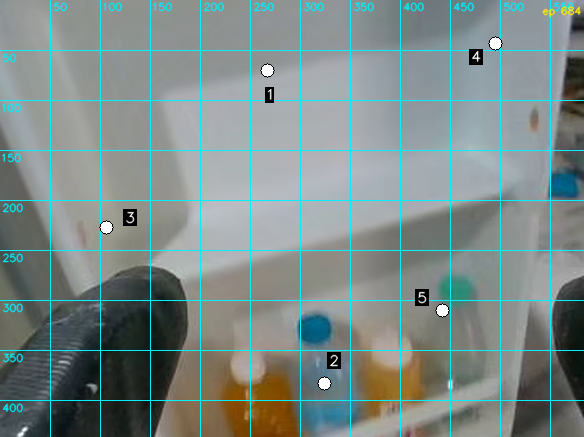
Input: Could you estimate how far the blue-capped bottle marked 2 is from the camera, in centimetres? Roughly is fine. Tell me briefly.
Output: Looking through the camera, the blue-capped bottle marked 2 is about 54 cm away.
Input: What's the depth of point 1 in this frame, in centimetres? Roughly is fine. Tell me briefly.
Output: In this image, the depth of point 1 is roughly 43 cm.
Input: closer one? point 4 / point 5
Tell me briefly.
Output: Looking at point 4 and point 5, what sits nearer the lens is point 4.
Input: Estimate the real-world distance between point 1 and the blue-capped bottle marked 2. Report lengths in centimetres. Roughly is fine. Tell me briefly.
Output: The vector from point 1 to the blue-capped bottle marked 2 has a length of 28 cm.
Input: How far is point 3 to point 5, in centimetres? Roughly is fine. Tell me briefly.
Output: Measured point to point, point 3 and point 5 are 32 cm apart.
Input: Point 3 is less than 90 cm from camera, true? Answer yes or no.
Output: Yes
